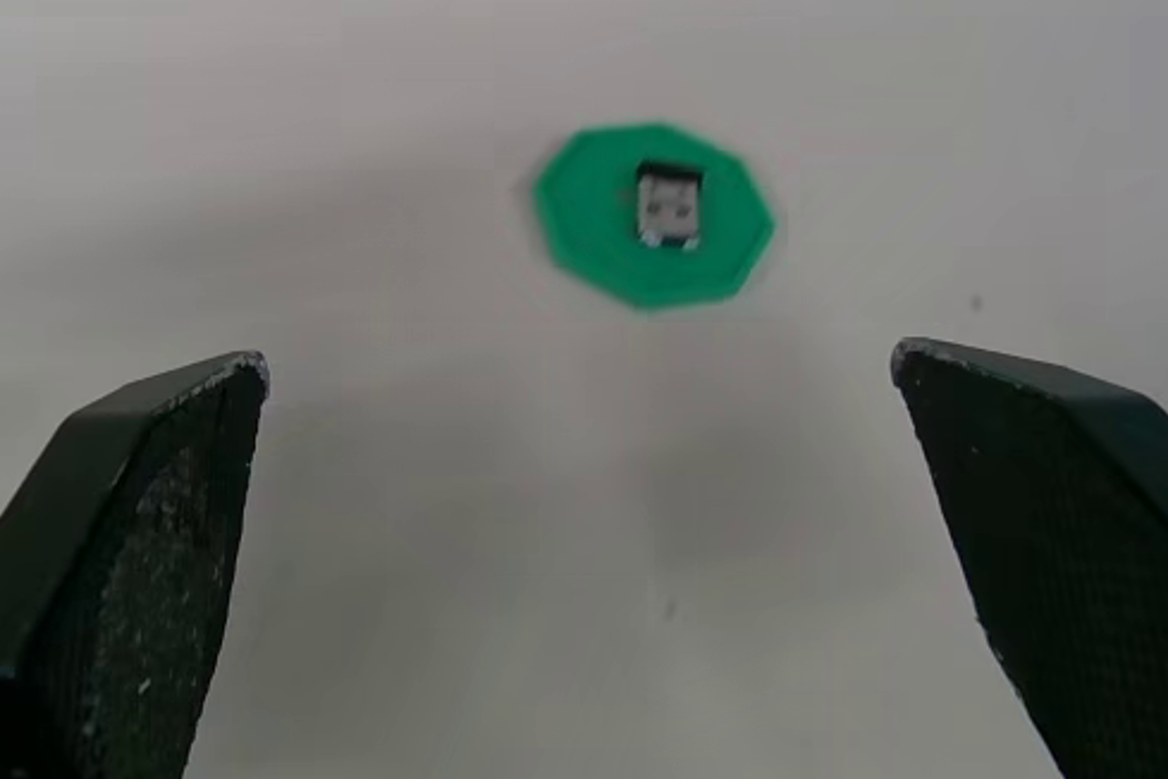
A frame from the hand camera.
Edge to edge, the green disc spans 4.9 cm.
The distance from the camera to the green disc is 19.7 cm.
